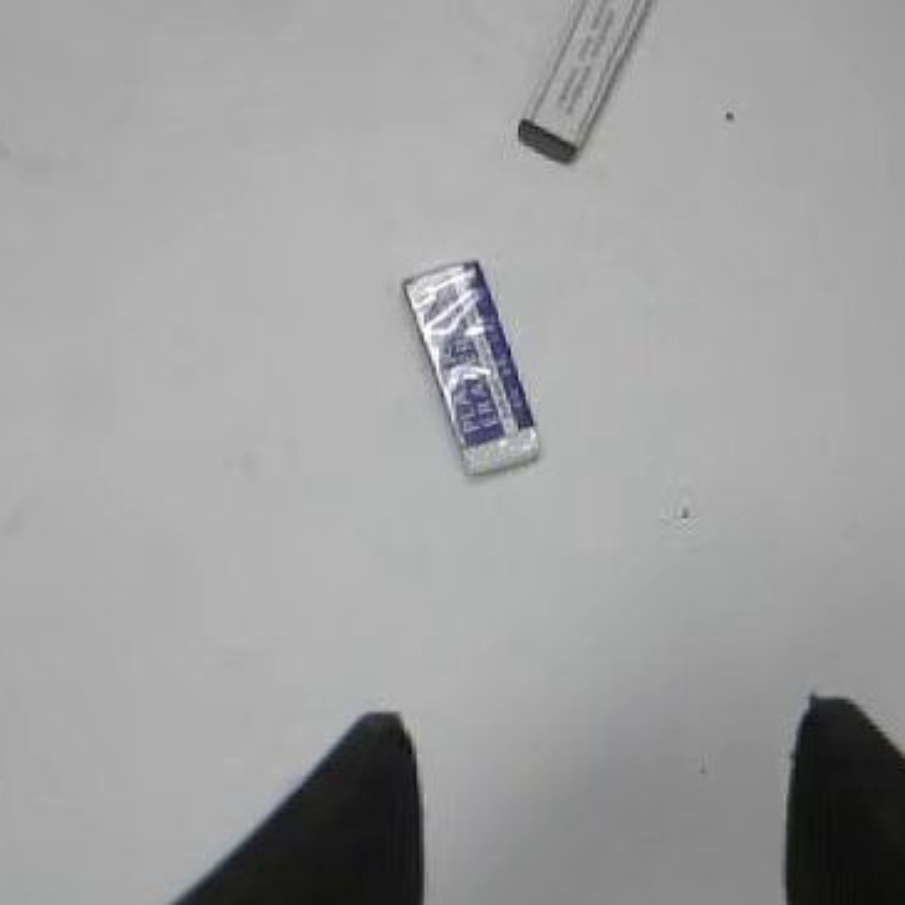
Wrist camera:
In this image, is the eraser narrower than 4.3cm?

yes

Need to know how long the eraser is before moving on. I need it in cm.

approximately 5.0cm

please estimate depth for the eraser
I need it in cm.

approximately 29.1cm

